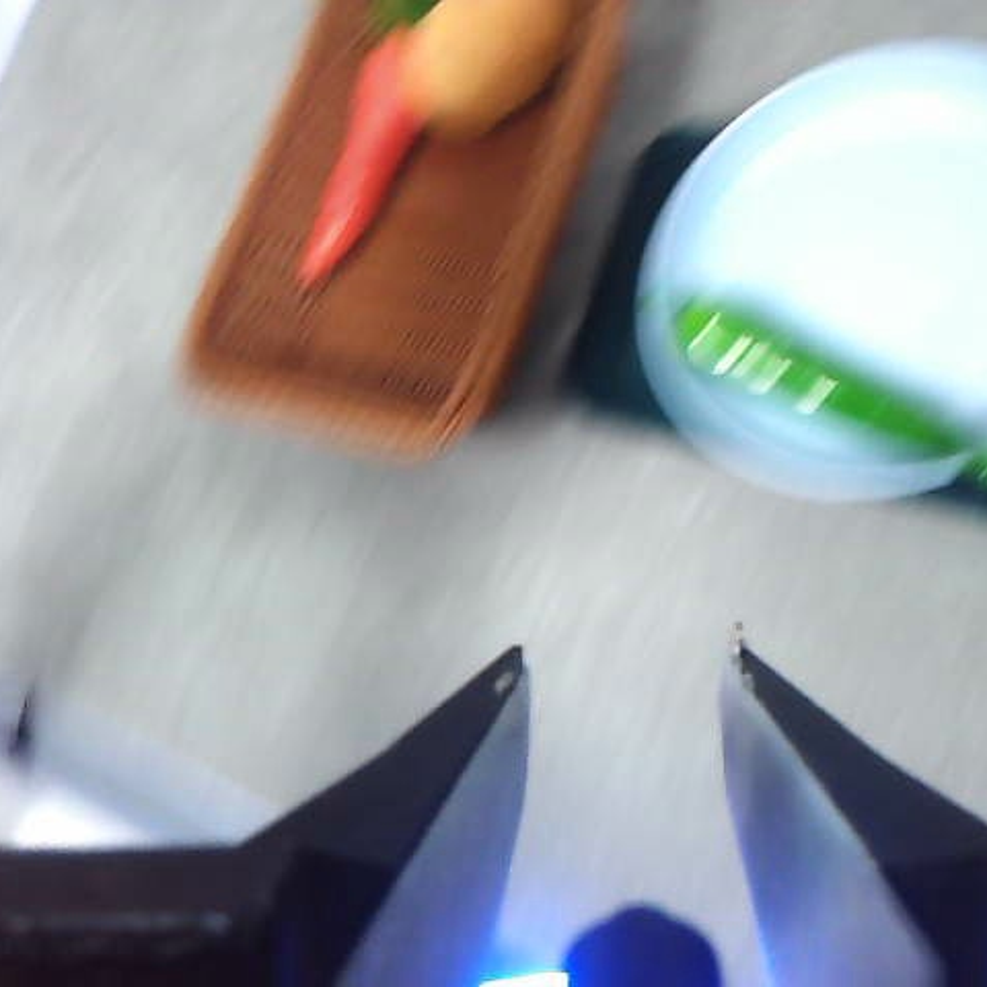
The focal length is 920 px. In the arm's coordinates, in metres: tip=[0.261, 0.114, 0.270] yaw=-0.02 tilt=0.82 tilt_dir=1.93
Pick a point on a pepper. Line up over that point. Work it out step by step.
Pepper: at (827, 383)
Where the gripper would land: (866, 789)
Offset right in the picture ≈ 0.003 m
Offset up in the picture ≈ 0.156 m
Picture right, in the arm's axes = (cos(yaw), sin(yaw)) = (cos(-0.02), sin(-0.02)) = (1.000, -0.020)
Picture up, in the arm's axes = (-sin(yaw), cos(yaw)) = (0.020, 1.000)
Move = offset right × picture right + offset up × picture up = 0.003 × (1.000, -0.020) + 0.156 × (0.020, 1.000) = (0.006, 0.156) m
New position = tip + move = (0.261, 0.114) + (0.006, 0.156) = (0.267, 0.270) m
Length of the move = √(0.006² + 0.156²) = 0.156 m
Lined up to begin with (within 0.02 m)? 0.156 ≥ 0.02, so no
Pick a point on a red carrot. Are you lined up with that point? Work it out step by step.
Red carrot: at (358, 169)
Where the gripper would land: (866, 789)
Offset right in the picture ≈ -0.230 m
Offset up in the picture ≈ 0.314 m
Picture right, in the arm's axes = (cos(yaw), sin(yaw)) = (cos(-0.02), sin(-0.02)) = (1.000, -0.020)
Picture up, in the arm's axes = (-sin(yaw), cos(yaw)) = (0.020, 1.000)
Move = offset right × picture right + offset up × picture up = -0.230 × (1.000, -0.020) + 0.314 × (0.020, 1.000) = (-0.224, 0.319) m
New position = tip + move = (0.261, 0.114) + (-0.224, 0.319) = (0.037, 0.433) m
Length of the move = √((-0.224)² + 0.319²) = 0.390 m
Lined up (within 0.02 m)? 0.390 ≥ 0.02, so no
